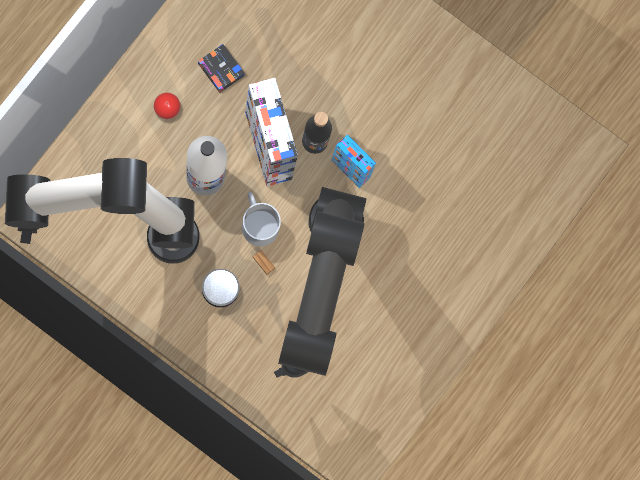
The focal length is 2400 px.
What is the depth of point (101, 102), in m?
5.51
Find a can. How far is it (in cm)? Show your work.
Location: (220, 288)
Endpoints: (207, 274), (233, 300)
Size in pixels = sqrt((233 - 207)^2 + (300 - 274)^2) = 37 px
Real size ≈ 8.4 cm
Distance from the camera = focal length * real size / size in pixels = 2400 * 8.4 / 37 = 544.9 cm
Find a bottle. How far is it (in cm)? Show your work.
Location: (317, 133)
Endpoints: (305, 129), (329, 135)
Size in pixels = sqrt((329 - 305)^2 + (135 - 129)^2) = 25 px
Real size ≈ 5.6 cm
Distance from the camera = focal length * real size / size in pixels = 2400 * 5.6 / 25 = 537.6 cm
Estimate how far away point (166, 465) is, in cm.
601.2
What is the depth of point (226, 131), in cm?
551.5
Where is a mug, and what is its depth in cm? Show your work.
Location: (260, 223)
Endpoints: (256, 245), (265, 203)
Size in pixels = sqrt((265 - 256)^2 + (245 - 203)^2) = 43 px
Real size ≈ 10.1 cm
Distance from the camera = focal length * real size / size in pixels = 2400 * 10.1 / 43 = 563.7 cm
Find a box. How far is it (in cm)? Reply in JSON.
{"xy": [271, 132], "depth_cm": 524.5}
